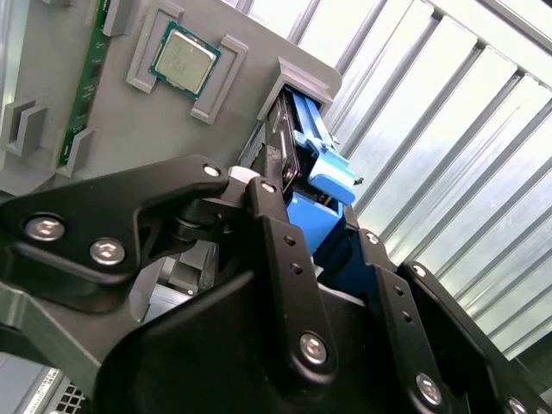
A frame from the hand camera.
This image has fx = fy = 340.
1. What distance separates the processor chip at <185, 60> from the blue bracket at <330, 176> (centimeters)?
About 16.2 centimeters.
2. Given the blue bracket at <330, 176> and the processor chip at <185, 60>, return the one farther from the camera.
The processor chip sits farther back.
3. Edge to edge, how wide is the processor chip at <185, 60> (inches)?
The processor chip at <185, 60>: about 1.5 inches.
